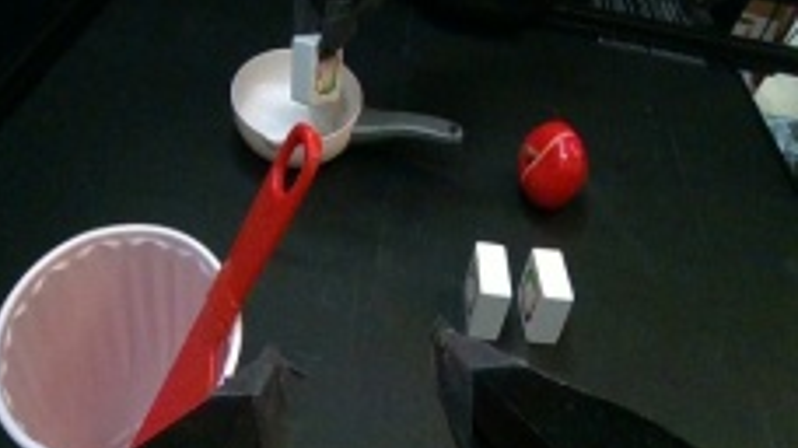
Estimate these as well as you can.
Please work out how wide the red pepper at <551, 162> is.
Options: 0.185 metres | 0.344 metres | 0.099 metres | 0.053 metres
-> 0.053 metres
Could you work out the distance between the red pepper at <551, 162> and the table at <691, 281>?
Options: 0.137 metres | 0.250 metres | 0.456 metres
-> 0.137 metres
